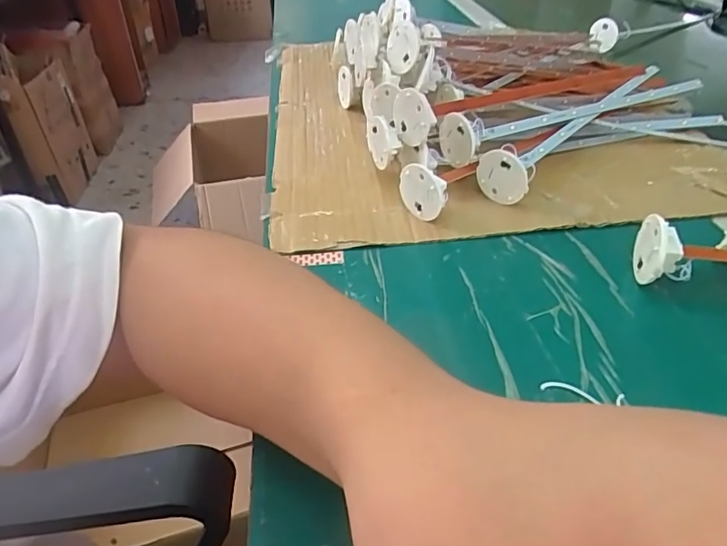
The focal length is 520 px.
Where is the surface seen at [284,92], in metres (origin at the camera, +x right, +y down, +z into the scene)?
(-0.086, -0.196, 0.570)

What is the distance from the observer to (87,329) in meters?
0.235

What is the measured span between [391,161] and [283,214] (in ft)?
0.317

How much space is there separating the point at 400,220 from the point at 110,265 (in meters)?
0.192

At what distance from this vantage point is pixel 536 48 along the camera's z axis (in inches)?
22.07

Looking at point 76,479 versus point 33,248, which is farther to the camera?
point 76,479

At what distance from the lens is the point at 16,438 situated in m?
0.254

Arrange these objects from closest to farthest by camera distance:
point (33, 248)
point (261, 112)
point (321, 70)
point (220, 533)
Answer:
point (33, 248), point (220, 533), point (321, 70), point (261, 112)

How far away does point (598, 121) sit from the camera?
45.3 centimetres

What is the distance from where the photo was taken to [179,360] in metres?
0.218

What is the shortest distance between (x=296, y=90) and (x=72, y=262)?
0.400m

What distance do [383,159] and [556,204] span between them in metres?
0.129

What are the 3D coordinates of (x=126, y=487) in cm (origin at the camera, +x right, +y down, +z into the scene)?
(-17.2, 15.5, 38.0)

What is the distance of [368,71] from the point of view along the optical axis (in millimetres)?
455

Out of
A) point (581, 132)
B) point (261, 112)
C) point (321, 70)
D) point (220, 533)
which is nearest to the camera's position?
point (220, 533)

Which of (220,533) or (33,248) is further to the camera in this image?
(220,533)

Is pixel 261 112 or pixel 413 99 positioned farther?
pixel 261 112

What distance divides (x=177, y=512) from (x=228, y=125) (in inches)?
62.36

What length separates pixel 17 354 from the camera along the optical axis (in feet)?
0.712

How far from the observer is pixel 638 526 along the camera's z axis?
0.236ft

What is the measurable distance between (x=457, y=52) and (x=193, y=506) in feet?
1.426

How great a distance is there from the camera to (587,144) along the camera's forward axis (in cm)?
45.1

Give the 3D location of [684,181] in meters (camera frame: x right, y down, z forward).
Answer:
(0.244, -0.069, 0.398)
